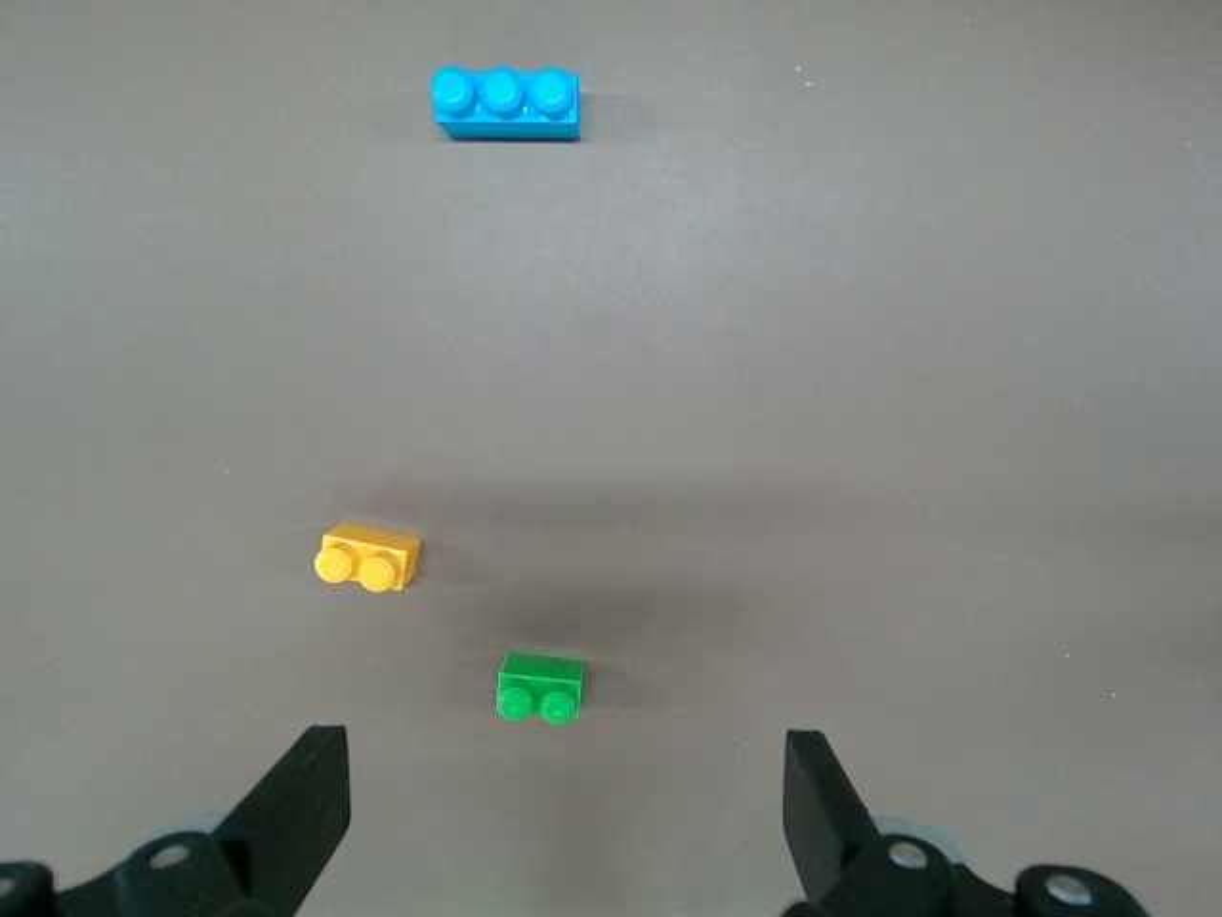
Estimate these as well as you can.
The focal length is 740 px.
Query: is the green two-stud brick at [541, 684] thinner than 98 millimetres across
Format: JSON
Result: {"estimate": true}
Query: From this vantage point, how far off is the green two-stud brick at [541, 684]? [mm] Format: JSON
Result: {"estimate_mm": 550}
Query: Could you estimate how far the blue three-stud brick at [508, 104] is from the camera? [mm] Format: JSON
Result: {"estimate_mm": 465}
